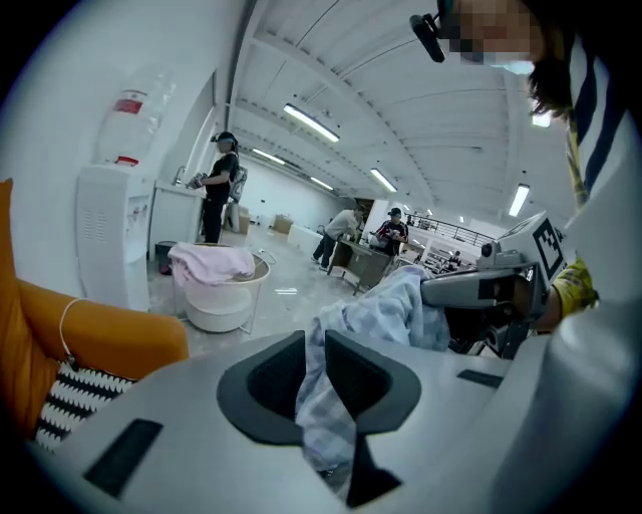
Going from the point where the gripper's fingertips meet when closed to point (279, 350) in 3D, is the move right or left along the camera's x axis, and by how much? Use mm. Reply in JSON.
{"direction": "left", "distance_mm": 28}

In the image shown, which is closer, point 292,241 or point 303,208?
point 292,241

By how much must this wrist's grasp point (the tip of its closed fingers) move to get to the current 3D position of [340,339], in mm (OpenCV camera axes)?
(7, -2, -23)

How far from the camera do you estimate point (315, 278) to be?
8.020 ft

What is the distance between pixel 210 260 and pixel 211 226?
143.4cm

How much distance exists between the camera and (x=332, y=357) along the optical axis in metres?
0.088

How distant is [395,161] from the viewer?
291.4 cm

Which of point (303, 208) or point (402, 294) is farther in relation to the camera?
point (303, 208)

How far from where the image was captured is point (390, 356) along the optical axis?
60 mm

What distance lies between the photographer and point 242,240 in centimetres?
307.2

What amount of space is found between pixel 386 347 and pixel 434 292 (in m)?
0.087

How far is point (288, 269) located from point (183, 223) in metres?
1.580

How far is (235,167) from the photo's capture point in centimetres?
152.4

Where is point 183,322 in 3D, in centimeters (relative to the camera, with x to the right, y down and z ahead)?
(-84.0, 41.7, 73.1)

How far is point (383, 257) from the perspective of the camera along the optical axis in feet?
7.699

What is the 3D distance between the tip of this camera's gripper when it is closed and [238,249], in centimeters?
83.9

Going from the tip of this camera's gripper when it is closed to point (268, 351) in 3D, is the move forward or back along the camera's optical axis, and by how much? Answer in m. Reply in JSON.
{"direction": "back", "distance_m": 0.038}

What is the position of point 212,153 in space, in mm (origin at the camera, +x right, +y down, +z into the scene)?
(-2811, -2823, 3154)

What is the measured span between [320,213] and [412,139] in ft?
12.990

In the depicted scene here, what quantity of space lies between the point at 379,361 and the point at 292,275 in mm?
2196

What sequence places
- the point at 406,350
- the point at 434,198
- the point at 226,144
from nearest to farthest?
the point at 406,350
the point at 226,144
the point at 434,198

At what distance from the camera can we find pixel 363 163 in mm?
3700

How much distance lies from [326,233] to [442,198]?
11.775 feet

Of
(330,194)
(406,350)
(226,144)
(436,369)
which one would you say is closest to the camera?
(436,369)

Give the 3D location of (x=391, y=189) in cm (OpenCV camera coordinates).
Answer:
(211.8, -190.0, 378.1)

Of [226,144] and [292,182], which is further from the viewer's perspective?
[292,182]

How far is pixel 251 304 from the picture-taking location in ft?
3.078
